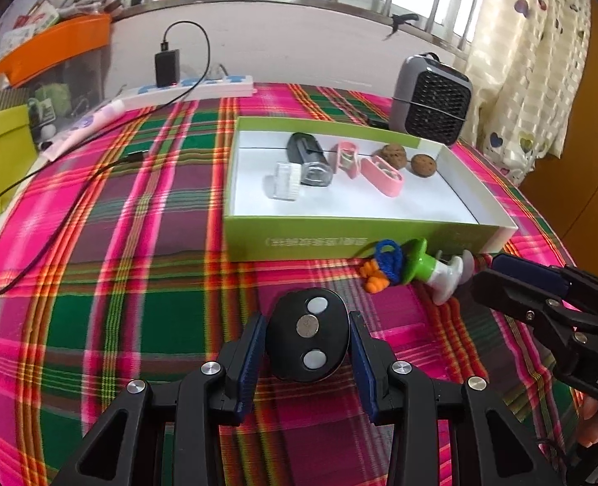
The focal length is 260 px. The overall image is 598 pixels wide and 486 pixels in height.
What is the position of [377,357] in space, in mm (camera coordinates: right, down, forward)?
(28, 40, 81)

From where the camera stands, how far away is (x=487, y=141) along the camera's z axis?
59.6 cm

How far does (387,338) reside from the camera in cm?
12.9

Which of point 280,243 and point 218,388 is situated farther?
point 280,243

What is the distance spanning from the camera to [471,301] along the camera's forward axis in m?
0.151

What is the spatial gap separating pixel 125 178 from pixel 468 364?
0.306 metres

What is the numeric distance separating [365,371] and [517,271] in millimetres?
129

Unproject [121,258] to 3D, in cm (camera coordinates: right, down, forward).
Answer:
(-11.6, 0.9, 13.9)

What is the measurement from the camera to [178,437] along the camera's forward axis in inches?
1.78

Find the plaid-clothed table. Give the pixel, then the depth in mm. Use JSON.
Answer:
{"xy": [96, 303], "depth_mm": 115}

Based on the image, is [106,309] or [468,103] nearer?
[106,309]

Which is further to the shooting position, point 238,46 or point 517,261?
point 238,46

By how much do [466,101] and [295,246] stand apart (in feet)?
1.084

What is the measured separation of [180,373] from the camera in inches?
4.02

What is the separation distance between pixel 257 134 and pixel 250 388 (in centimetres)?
21.9

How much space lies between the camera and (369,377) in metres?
0.072

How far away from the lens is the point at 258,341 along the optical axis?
0.324 feet

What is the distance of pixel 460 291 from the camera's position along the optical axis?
0.513 feet
